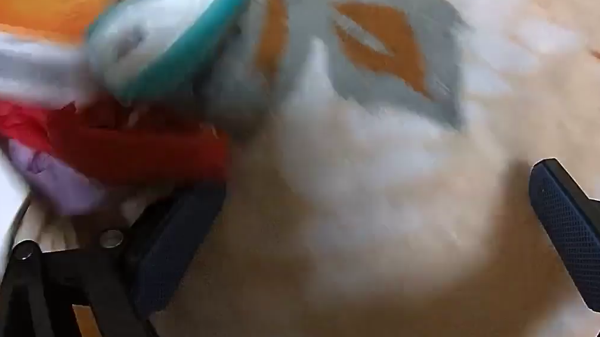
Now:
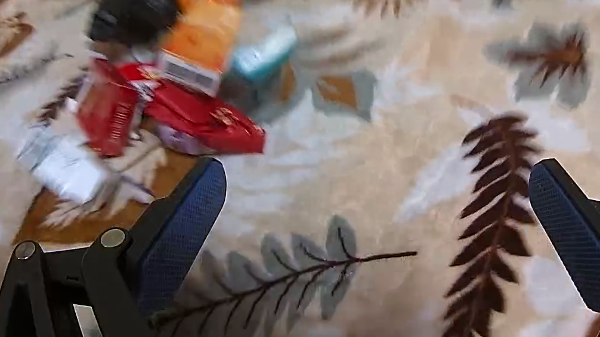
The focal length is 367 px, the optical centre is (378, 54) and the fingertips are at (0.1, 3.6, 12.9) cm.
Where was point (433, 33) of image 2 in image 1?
out of view
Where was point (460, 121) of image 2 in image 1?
out of view
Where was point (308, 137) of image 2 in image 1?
[332, 177]
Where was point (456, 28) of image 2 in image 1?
out of view
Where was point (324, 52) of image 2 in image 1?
out of view
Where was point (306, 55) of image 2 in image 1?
out of view
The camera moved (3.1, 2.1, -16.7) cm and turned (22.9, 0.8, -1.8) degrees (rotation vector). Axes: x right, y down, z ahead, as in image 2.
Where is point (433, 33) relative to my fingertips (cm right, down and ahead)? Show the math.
In image 1: out of view, so can't triangulate
Estimated depth ≈ 35.3 cm
Right of the camera = (x − centre x) × depth / focal length = (433 − 378) × 35.3 / 367 = 5.3 cm
Down from the camera = (y − centre y) × depth / focal length = (33 − 54) × 35.3 / 367 = -2.0 cm
From the fingertips = (right, down, depth) − fingertips = (5.3, -2.0, 35.3) − (0.1, 3.6, 12.9) = (5.2, -5.6, 22.4) cm
Would closing now pinch that exact spot? no
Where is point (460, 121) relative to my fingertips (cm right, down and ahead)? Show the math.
In image 1: out of view, so can't triangulate
Estimated depth ≈ 27.3 cm
Right of the camera ≈ 6.3 cm
Down from the camera ≈ 5.1 cm
From the fingertips = (right, down, depth) − fingertips = (6.3, 5.1, 27.3) − (0.1, 3.6, 12.9) = (6.2, 1.5, 14.4) cm
Would closing now pinch that exact spot? no
